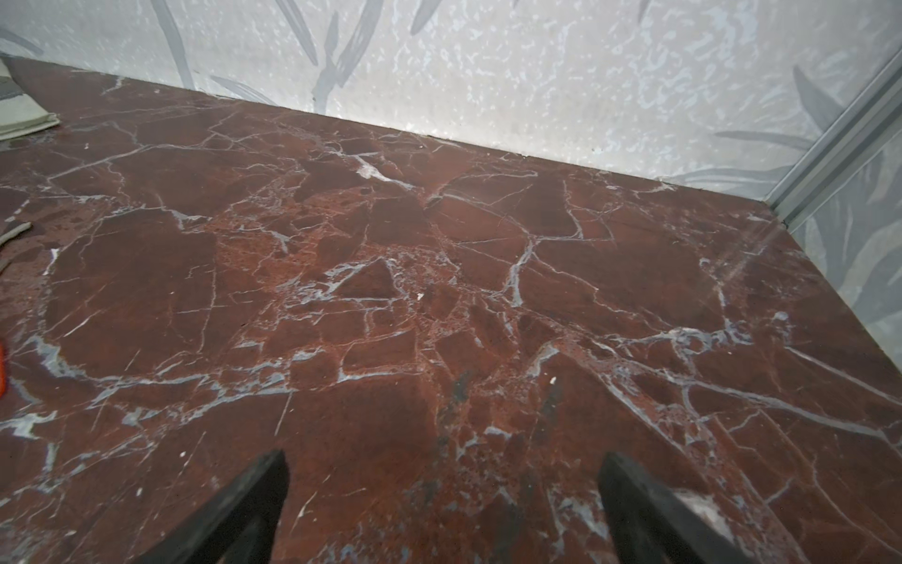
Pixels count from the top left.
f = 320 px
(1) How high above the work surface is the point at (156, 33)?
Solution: Approximately 1.7 inches.
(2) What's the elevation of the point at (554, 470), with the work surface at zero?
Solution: Approximately 0.0 inches.
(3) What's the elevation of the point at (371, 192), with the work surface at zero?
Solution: Approximately 0.0 inches.
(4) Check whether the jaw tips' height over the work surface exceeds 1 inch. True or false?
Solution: True.
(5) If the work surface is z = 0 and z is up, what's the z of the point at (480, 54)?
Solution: Approximately 3.0 inches.
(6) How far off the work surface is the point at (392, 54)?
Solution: Approximately 2.5 inches.
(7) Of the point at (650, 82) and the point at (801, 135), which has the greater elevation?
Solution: The point at (650, 82).
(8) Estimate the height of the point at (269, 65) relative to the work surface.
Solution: Approximately 1.1 inches.
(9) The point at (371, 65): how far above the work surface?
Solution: Approximately 1.9 inches.
